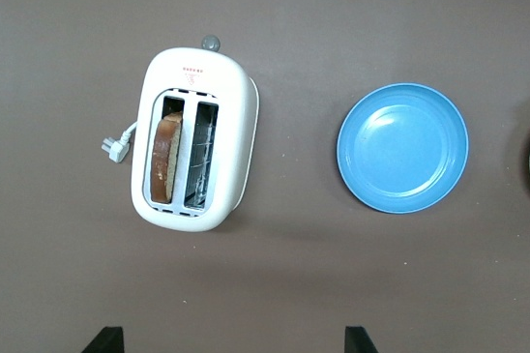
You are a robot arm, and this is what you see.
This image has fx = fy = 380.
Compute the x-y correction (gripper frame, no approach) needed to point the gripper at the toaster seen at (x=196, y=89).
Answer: 2.5 inches to the left / 6.3 inches up
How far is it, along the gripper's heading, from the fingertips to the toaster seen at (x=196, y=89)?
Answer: 11.5 inches
